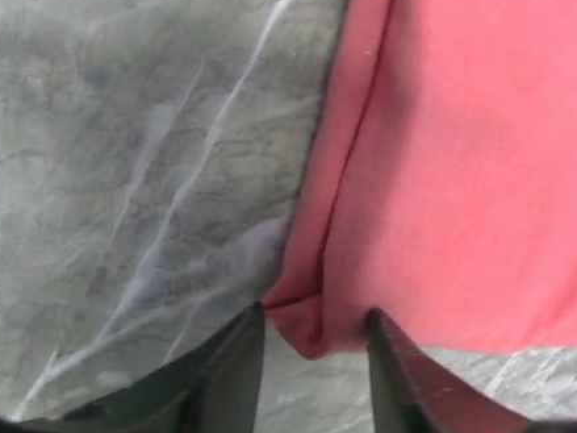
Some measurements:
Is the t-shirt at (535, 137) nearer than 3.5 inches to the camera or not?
no
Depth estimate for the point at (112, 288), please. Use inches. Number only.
5.5
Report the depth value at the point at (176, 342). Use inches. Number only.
6.0
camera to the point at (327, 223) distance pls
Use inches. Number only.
6.0
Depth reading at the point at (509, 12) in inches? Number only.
5.8
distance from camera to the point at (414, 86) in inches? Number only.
5.6
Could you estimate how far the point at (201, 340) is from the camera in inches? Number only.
6.1
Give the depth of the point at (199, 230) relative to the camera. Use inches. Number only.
5.7
